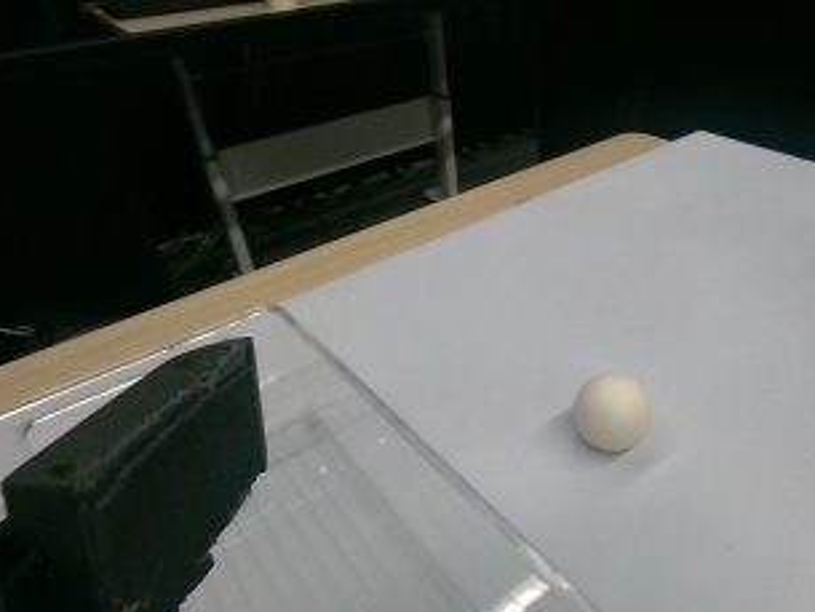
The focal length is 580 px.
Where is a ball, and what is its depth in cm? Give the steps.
Position in the image: (613, 412)
Edges: (570, 414), (653, 414)
Size in the image = 653 − 570 = 83 px
Physical size ≈ 4.1 cm
Depth = focal length × physical size / size in the image = 580 × 4.1 / 83 = 28.7 cm
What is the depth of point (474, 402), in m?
0.337
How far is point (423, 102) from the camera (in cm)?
184.7
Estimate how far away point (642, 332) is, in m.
0.384
